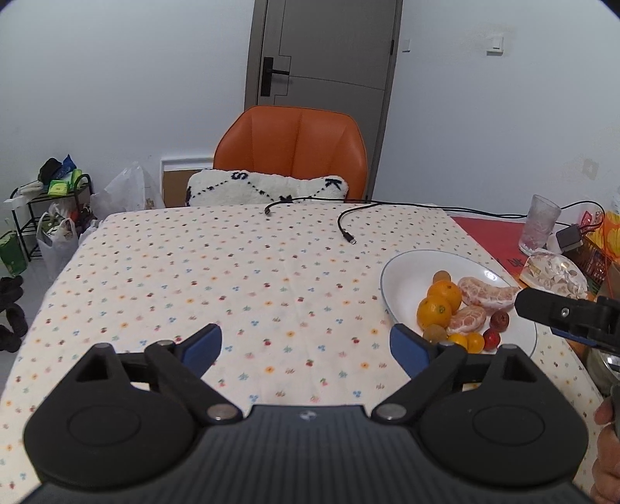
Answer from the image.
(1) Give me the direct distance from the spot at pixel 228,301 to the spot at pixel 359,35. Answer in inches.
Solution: Roughly 68.2 inches.
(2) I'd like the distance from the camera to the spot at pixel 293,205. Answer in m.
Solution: Roughly 0.542 metres.
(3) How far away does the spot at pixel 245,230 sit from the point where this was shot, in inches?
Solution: Roughly 17.5 inches.
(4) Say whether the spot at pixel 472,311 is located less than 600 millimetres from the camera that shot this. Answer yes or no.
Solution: Yes.
